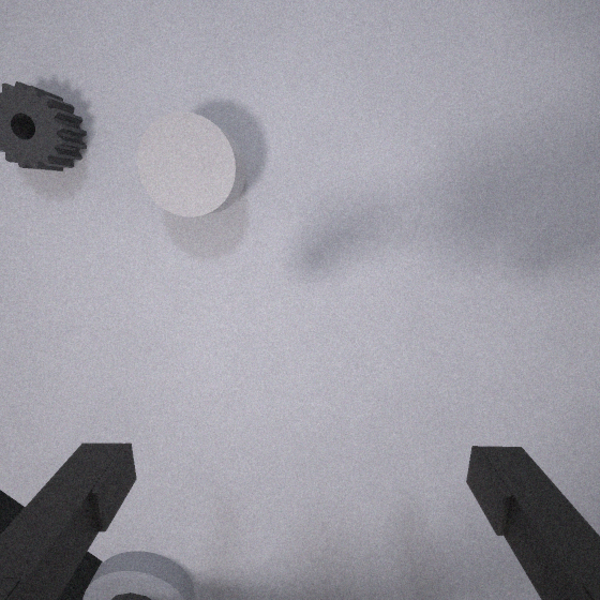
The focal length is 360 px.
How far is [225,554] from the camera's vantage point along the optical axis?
1.006 ft

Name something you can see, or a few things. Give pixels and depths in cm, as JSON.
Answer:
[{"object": "cylinder", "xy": [190, 165], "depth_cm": 18.8}, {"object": "gear", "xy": [50, 129], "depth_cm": 19.4}]

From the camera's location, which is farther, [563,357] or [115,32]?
[563,357]

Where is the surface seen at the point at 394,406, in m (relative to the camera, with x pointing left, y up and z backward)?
(-0.069, -0.078, -0.263)

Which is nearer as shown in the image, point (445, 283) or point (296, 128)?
point (296, 128)

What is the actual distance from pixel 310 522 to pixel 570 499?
0.676 ft

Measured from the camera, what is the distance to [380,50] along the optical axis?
0.200m

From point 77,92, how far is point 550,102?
10.72 inches

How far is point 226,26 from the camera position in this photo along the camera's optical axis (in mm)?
198

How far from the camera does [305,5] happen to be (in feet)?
0.639

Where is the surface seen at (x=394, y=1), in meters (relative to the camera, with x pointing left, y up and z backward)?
(-0.051, 0.161, -0.193)

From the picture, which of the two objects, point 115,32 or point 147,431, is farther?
point 147,431

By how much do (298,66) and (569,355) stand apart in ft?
0.842

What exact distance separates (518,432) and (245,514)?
0.728 feet

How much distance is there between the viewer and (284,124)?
0.694ft

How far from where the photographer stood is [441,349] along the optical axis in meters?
0.249

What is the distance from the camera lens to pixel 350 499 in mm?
287

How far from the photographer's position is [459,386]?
0.257m
